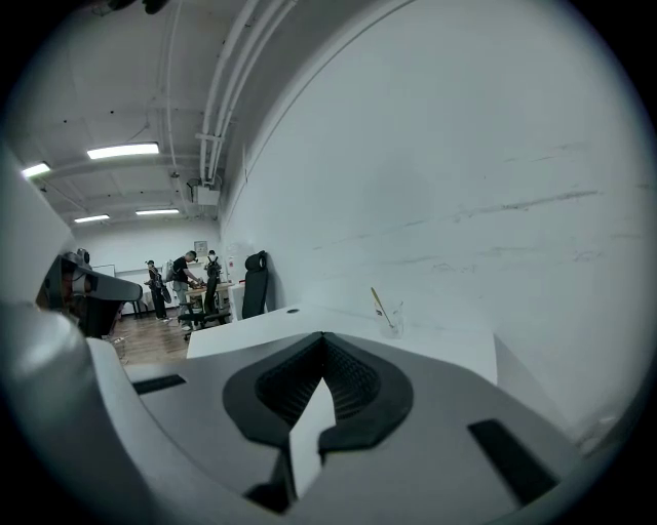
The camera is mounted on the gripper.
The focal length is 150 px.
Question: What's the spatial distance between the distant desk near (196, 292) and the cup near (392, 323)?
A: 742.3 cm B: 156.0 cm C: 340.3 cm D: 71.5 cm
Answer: C

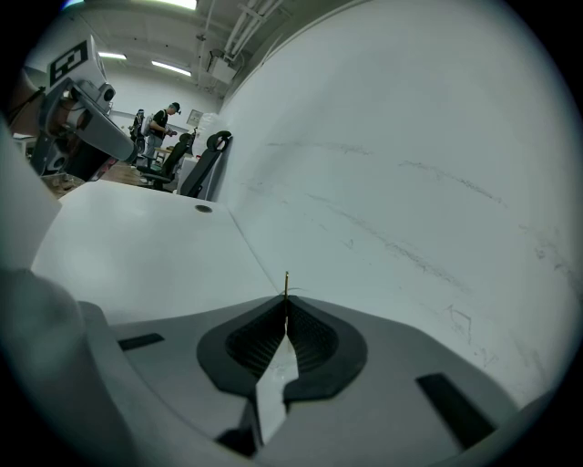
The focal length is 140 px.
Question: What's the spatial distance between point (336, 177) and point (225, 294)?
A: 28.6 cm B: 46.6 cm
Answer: A

